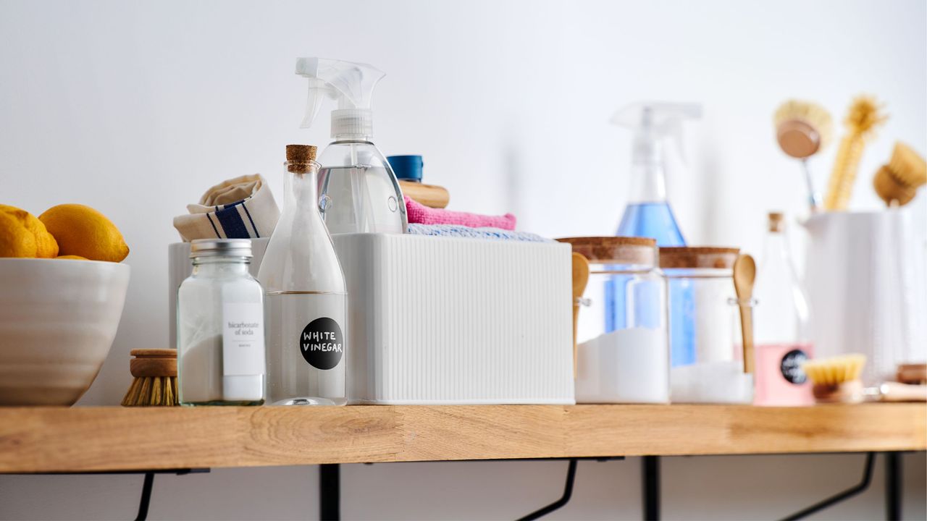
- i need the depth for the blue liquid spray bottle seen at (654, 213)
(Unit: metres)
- 1.558 metres
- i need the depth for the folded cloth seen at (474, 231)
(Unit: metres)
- 1.276 metres
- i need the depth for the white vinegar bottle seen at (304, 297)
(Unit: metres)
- 1.161 metres
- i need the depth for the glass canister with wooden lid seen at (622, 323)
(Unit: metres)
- 1.391 metres
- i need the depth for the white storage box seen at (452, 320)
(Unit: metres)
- 1.235 metres
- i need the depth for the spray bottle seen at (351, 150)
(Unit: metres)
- 1.242 metres
